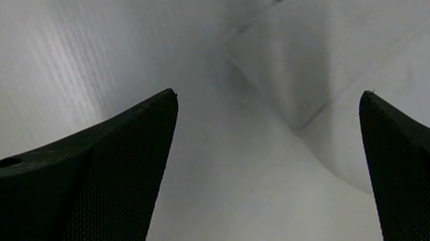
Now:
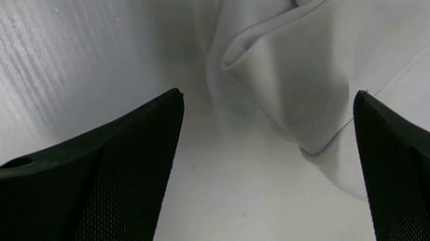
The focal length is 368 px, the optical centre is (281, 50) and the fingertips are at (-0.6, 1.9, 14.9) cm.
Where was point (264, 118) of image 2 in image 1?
[260, 95]
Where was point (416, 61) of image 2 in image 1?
[389, 55]
